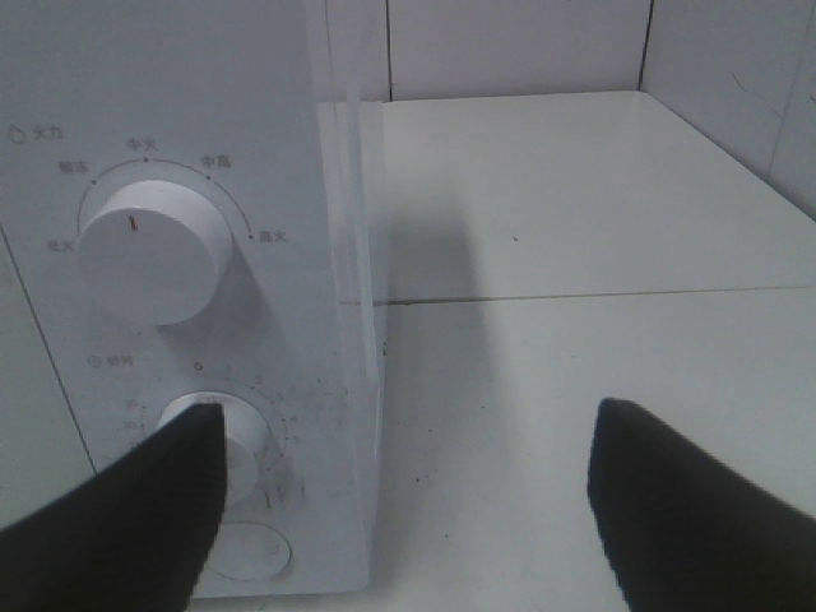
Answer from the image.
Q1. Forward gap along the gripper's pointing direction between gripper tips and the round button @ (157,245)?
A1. approx. 5.9 cm

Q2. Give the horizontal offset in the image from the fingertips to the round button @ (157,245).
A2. left by 6.4 cm

